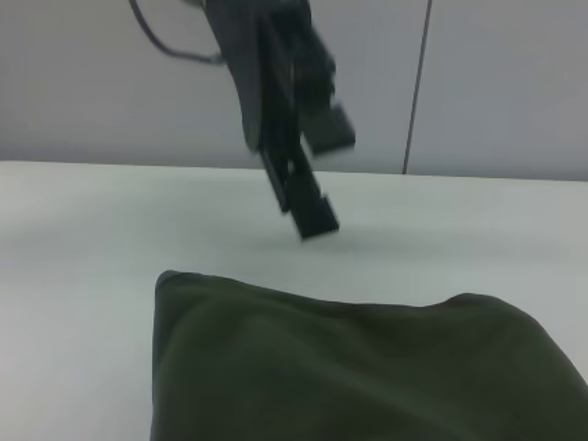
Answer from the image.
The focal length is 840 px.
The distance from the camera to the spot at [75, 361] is 43.7 cm.
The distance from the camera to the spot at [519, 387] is 42.7 cm.
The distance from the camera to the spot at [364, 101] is 77.6 cm.
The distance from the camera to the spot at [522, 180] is 80.4 cm.
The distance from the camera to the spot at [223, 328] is 42.3 cm.
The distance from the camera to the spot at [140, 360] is 44.5 cm.
